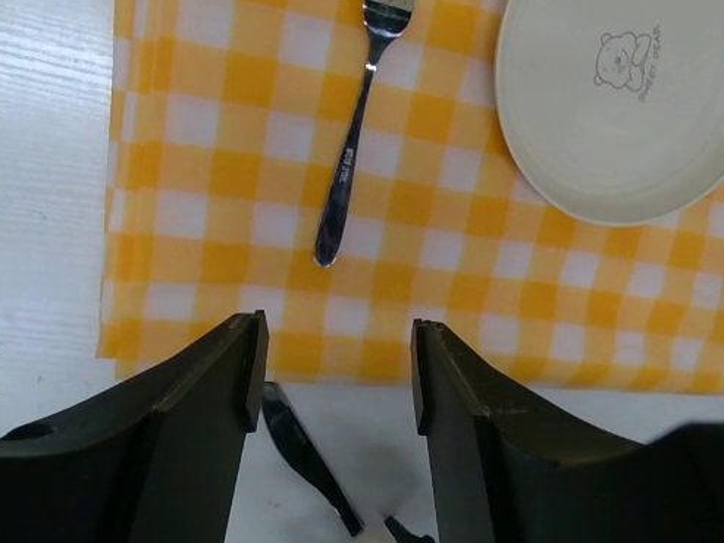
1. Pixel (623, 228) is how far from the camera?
0.39 m
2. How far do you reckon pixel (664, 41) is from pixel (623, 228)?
0.12 m
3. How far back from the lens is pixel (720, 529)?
0.03 m
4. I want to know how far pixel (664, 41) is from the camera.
0.35 m
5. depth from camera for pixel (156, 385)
0.10 m
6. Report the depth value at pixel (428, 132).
0.33 m
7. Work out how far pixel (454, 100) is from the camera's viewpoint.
0.33 m
